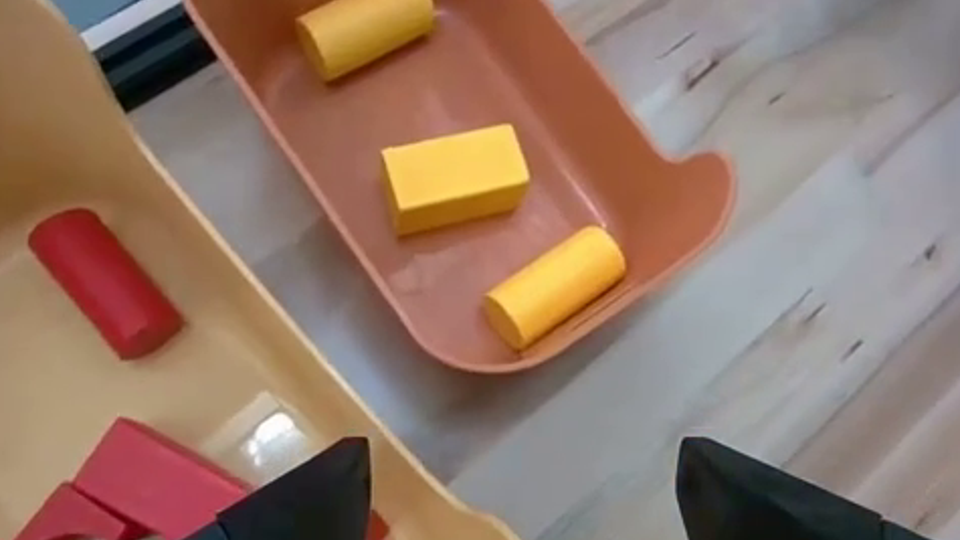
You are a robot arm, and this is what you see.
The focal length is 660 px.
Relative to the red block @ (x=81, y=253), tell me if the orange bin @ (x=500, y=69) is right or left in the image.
Right
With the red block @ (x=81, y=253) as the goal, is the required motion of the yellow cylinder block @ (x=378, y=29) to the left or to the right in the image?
Left
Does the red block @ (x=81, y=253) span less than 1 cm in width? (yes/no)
No
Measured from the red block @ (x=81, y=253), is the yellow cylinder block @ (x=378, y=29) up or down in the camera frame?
Up
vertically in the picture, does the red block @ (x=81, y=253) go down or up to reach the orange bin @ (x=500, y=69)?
Up
